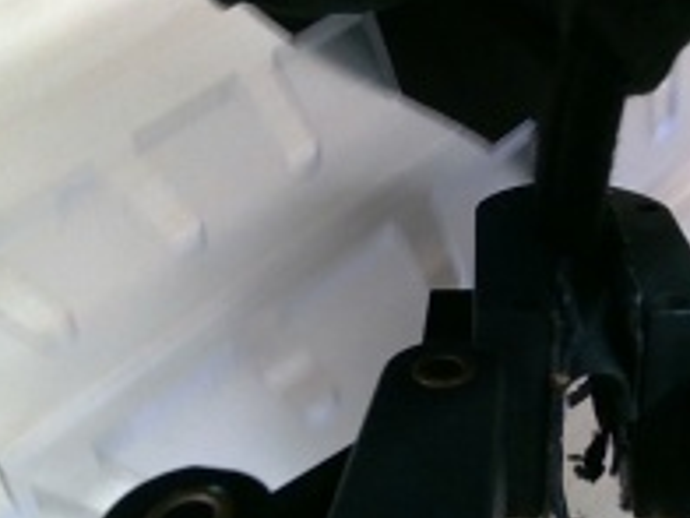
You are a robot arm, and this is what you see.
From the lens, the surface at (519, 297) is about 0.08 m away.
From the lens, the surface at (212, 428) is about 0.23 m away.
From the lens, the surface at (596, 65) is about 0.07 m away.
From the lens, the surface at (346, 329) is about 0.23 m away.
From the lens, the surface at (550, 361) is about 0.08 m away.
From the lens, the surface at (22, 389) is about 0.25 m away.
